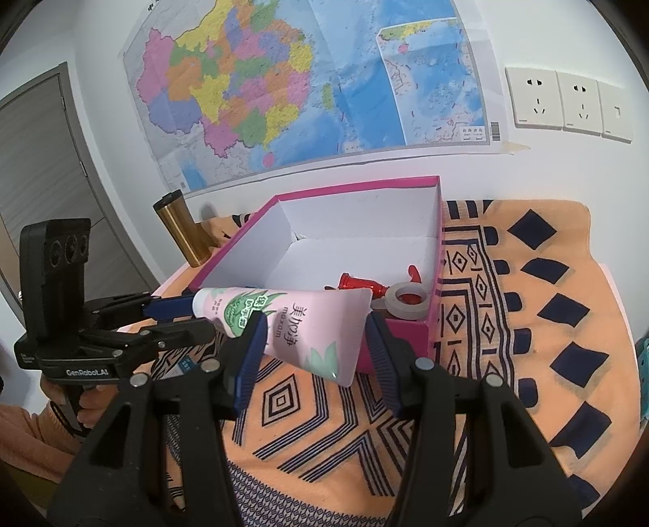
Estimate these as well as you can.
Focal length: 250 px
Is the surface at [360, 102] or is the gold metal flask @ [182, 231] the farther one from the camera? the gold metal flask @ [182, 231]
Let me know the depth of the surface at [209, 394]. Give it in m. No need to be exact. 0.06 meters
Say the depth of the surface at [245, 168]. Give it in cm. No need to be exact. 52 centimeters
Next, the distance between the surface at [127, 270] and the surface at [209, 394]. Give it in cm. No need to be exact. 159 centimeters
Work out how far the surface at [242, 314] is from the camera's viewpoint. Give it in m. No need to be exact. 0.15 meters
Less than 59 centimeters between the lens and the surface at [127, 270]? no
